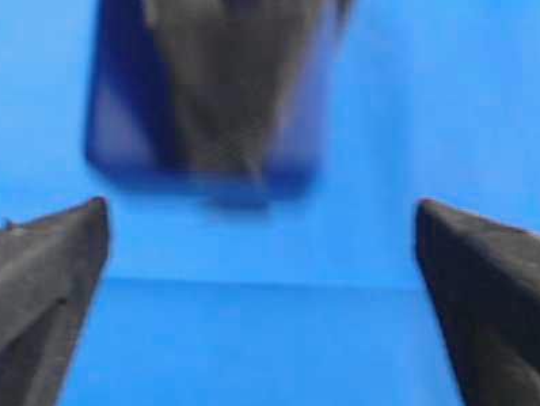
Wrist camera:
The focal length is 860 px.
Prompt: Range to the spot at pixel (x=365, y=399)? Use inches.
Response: 15.7 in

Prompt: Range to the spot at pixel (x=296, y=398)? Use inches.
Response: 15.6 in

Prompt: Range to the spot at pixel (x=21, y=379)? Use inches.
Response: 5.3 in

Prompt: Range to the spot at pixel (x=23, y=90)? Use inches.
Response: 18.8 in

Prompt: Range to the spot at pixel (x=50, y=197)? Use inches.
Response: 17.4 in

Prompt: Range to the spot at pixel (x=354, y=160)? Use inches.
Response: 18.7 in

